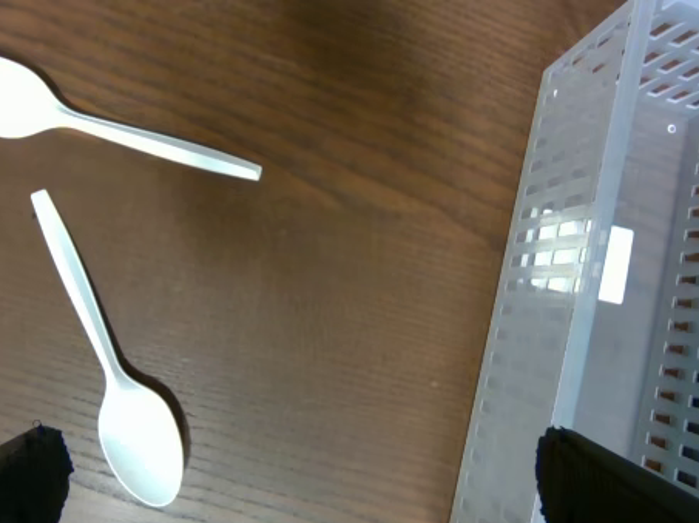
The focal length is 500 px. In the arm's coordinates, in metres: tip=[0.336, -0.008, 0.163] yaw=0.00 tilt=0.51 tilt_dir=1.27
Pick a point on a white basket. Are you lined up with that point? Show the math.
White basket: pixel (634, 357)
Spot straight below the gripper: (239, 352)
Offset right in the image ≈ 0.236 m
Offset up in the image ≈ -0.004 m
Image right, in the arm's axes = (cos(yaw), sin(yaw)) = (cos(0.00), sin(0.00)) = (1.000, 0.000)
Image up, in the arm's axes = (-sin(yaw), cos(yaw)) = (0.000, 1.000)
Move = offset right · image right + offset up · image up = 0.236 · (1.000, 0.000) + (-0.004) · (0.000, 1.000) = (0.236, -0.004) m
Goal = tip + move = (0.336, -0.008) + (0.236, -0.004) = (0.572, -0.012) m
Length of the move = √(0.236² + (-0.004)²) = 0.236 m
Lined up (within 0.02 m)? 0.236 ≥ 0.02, so no
